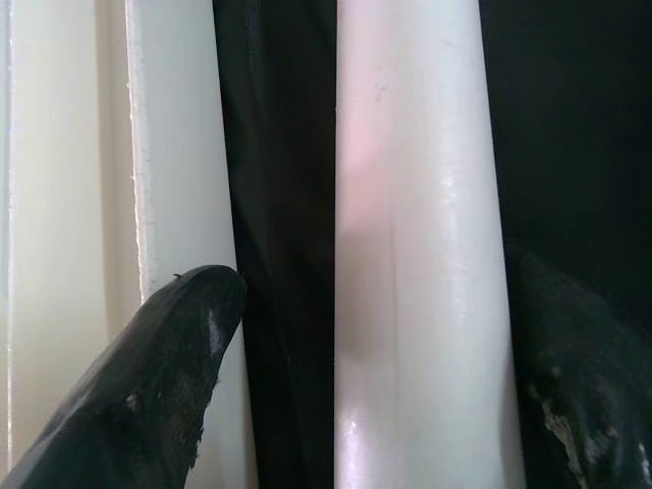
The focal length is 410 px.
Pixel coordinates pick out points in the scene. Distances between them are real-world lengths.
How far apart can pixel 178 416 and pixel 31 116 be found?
92 mm

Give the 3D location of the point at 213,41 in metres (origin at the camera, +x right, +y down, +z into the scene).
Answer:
(-0.040, -0.070, 0.146)

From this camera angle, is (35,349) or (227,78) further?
(227,78)

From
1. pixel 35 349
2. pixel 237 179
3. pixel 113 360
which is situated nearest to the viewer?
pixel 113 360

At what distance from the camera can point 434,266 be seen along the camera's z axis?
7.4cm

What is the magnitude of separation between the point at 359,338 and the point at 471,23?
74 mm

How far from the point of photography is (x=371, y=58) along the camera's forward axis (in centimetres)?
9.4

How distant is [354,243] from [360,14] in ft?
0.181

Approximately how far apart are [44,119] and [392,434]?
114 millimetres

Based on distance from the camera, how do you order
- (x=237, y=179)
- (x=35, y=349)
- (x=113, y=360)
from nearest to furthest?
(x=113, y=360), (x=35, y=349), (x=237, y=179)

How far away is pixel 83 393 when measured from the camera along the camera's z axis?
59 millimetres

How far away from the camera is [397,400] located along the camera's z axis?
7.4 centimetres

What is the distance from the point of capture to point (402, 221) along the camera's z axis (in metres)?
0.079

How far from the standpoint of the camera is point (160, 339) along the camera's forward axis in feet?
0.215

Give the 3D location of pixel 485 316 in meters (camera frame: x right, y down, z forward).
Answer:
(0.028, 0.014, 0.072)

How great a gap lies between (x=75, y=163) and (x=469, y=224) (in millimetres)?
98

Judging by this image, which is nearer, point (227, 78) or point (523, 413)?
point (523, 413)

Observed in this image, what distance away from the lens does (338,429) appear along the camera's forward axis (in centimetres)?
8.7

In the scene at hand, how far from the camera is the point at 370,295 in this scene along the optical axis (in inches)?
3.16

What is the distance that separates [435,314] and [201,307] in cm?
4.2

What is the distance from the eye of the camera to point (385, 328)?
0.076 m

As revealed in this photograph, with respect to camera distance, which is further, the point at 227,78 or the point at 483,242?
the point at 227,78

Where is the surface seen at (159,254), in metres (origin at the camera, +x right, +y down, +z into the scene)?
(-0.035, 0.003, 0.087)
